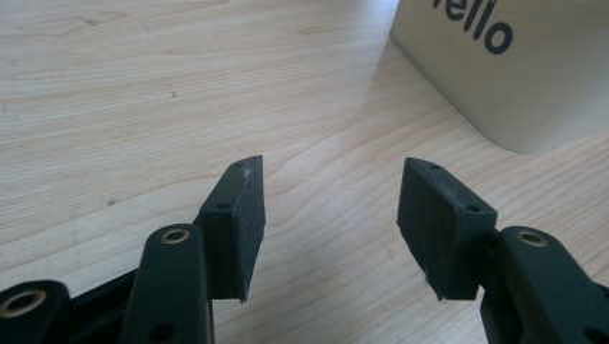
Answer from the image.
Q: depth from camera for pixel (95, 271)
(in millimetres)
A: 117 mm.
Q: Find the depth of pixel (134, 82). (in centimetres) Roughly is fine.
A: 18 cm.
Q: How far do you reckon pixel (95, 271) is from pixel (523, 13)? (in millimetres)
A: 212 mm.
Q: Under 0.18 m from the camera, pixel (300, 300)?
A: Yes.
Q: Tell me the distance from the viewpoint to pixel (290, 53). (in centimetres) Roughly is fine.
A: 21 cm.
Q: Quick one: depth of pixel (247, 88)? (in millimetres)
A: 183 mm.
